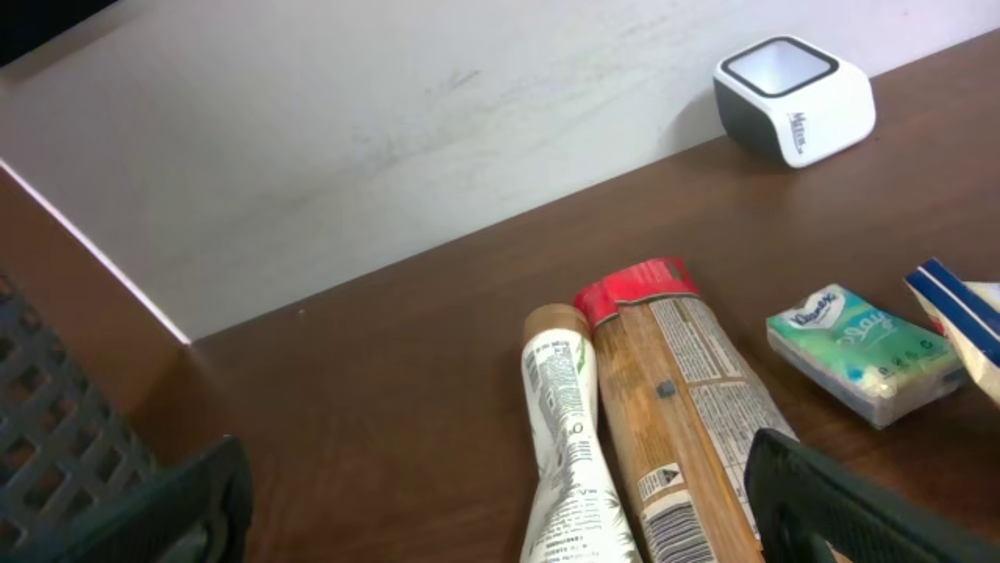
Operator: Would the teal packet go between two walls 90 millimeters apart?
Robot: Yes
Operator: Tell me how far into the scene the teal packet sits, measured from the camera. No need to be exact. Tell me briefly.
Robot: It's 237 millimeters away.
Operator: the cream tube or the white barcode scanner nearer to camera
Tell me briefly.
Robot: The cream tube is nearer the lens.
